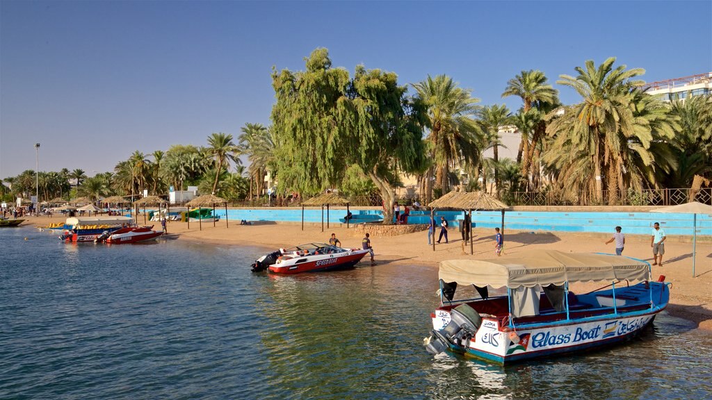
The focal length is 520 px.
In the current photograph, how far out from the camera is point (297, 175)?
1475 inches

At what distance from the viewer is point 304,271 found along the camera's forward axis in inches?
1000

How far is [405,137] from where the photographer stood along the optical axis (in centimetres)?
3741

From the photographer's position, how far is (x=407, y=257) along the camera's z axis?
28891 millimetres

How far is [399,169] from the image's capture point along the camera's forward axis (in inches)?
1631

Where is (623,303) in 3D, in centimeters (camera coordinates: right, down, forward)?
(704, 274, 1366)

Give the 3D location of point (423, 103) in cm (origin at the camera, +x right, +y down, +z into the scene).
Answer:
(510, -731, 3938)

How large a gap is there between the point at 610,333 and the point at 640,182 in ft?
88.9

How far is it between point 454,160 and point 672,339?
3257 cm

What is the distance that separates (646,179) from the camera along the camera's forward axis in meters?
38.6

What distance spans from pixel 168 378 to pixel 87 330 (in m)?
5.67

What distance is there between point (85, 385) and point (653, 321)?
48.9 ft

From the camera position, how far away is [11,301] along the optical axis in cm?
2016

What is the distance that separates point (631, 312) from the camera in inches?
501

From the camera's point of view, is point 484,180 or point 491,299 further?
point 484,180

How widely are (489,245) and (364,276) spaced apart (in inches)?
380

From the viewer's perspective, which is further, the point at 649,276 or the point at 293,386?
the point at 649,276

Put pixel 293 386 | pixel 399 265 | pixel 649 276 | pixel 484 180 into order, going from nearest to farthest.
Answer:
pixel 293 386 → pixel 649 276 → pixel 399 265 → pixel 484 180

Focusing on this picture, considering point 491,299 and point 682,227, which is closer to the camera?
point 491,299

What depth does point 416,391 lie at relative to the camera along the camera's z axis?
404 inches

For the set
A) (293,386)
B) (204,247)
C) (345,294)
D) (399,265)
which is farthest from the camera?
(204,247)

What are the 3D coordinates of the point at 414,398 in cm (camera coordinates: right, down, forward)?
(112, 381, 991)

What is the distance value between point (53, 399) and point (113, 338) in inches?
168
